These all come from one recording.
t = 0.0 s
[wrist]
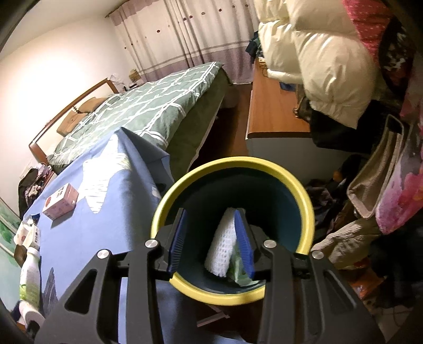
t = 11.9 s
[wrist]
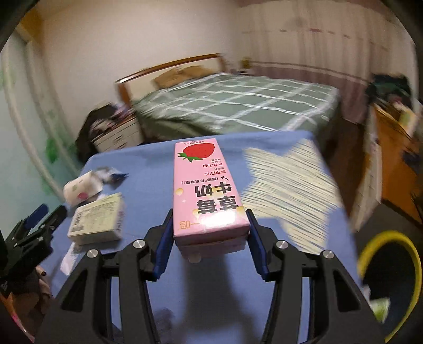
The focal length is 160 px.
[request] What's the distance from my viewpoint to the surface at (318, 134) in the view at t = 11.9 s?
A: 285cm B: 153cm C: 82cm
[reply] C
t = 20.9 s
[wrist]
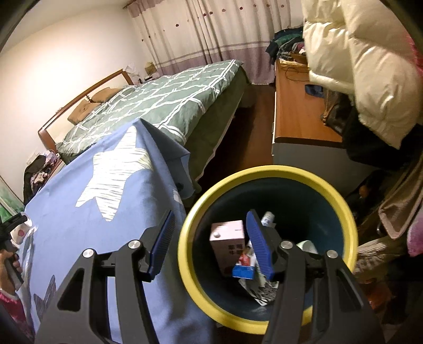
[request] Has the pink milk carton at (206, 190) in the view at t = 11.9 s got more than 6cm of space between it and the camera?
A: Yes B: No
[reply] A
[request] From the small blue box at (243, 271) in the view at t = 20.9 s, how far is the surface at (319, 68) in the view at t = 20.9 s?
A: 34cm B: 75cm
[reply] A
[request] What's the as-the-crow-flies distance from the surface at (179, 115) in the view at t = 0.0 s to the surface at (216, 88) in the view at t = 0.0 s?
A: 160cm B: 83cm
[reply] B
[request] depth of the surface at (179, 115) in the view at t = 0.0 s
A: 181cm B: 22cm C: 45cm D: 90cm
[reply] D
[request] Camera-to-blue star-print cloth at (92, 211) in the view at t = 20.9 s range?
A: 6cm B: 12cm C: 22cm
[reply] C
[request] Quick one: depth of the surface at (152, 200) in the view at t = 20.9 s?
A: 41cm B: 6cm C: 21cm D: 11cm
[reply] C
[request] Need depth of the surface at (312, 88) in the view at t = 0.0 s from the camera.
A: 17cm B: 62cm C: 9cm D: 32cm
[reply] A
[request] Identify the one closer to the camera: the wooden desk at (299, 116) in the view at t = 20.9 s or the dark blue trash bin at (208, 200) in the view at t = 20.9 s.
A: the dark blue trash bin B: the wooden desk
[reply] A
